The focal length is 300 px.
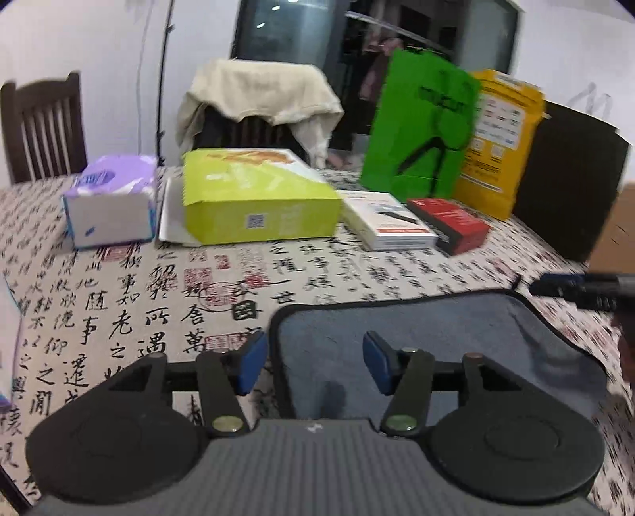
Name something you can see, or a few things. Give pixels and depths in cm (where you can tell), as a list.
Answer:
- purple tissue pack (110,198): 23.1 cm
- white box (387,226): 35.0 cm
- dark bag (572,178)
- lime green box (253,202): 28.3 cm
- grey towel (436,337): 22.0 cm

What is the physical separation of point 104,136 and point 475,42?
2703mm

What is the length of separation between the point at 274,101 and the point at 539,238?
106.2 cm

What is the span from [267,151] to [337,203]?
0.19 meters

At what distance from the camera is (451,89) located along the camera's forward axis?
398 millimetres

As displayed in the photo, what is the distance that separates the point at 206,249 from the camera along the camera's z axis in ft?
0.94

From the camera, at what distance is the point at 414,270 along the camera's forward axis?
0.32m

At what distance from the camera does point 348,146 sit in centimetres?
300.0

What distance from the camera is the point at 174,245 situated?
0.28 meters

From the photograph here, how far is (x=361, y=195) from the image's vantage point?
421mm

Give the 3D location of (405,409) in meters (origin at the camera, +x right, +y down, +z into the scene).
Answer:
(0.022, 0.035, 0.063)

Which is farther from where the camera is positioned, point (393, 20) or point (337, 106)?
point (393, 20)

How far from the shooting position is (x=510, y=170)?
50.0 cm

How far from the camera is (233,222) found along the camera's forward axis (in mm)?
287

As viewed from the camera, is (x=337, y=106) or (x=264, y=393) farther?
(x=337, y=106)

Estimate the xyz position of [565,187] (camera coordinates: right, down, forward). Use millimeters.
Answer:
(560, -174, 471)

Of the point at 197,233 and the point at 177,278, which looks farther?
the point at 197,233

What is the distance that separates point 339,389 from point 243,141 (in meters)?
1.18
